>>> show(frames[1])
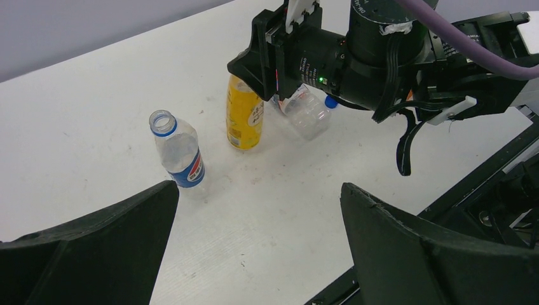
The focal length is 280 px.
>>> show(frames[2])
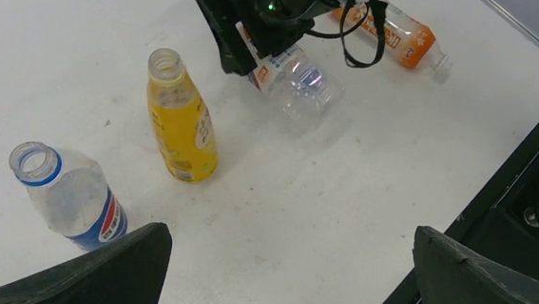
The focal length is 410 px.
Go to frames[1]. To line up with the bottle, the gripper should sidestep left.
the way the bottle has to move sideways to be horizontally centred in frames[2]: right.
